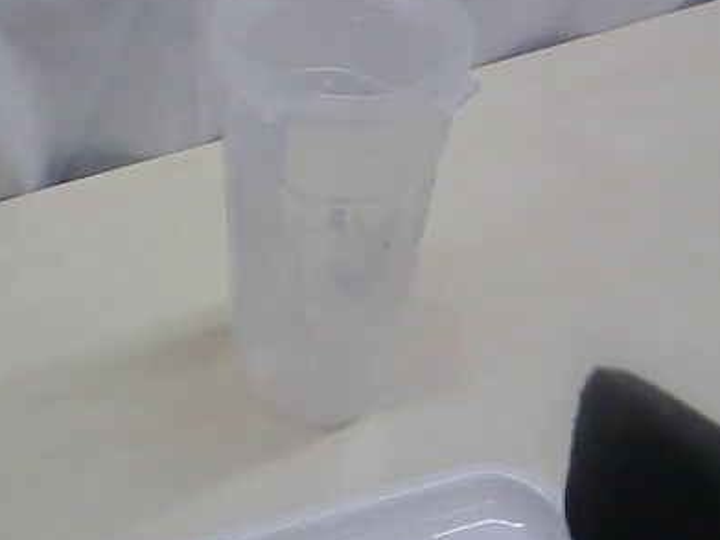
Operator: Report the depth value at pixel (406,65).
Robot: 0.307 metres.
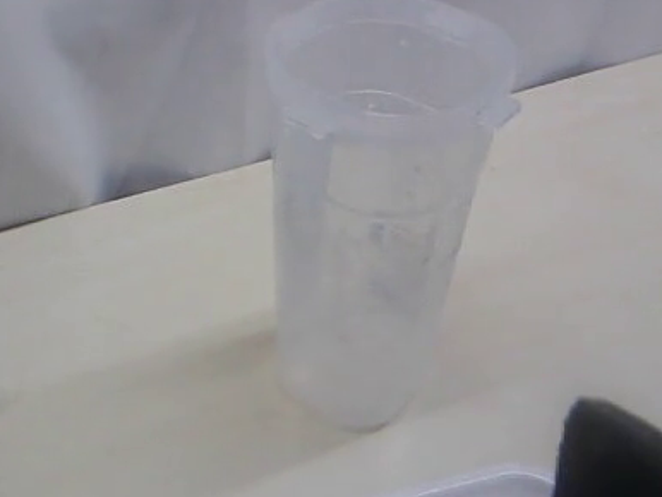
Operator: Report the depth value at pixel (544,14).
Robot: 0.557 metres.
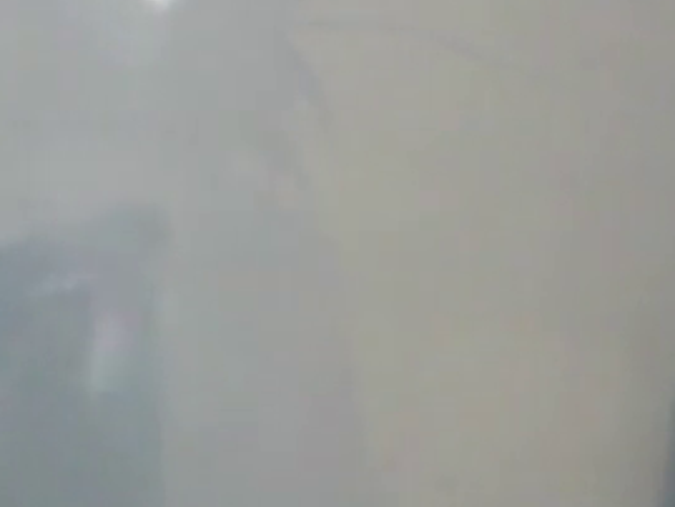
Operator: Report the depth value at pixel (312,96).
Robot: 0.246 metres.
